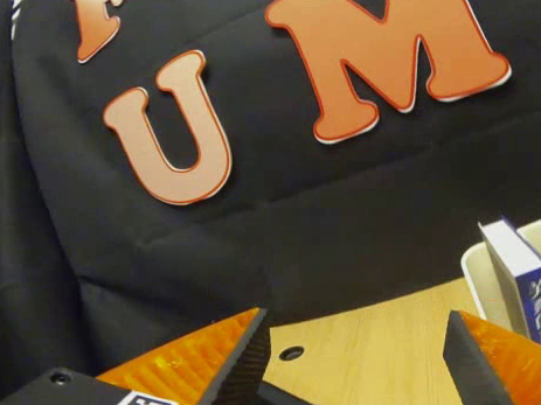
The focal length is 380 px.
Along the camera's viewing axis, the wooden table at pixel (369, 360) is 0.606 m out.
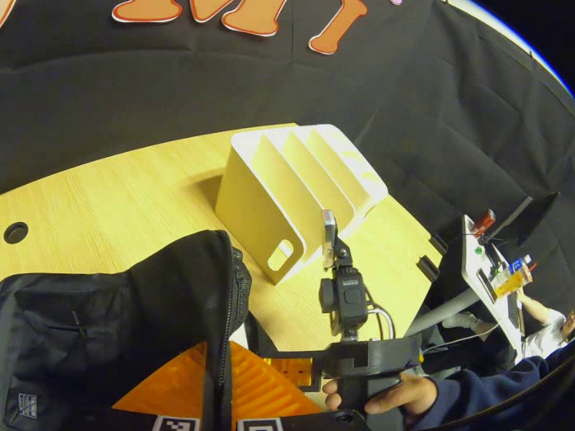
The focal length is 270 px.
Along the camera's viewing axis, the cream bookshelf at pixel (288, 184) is 0.488 m out.
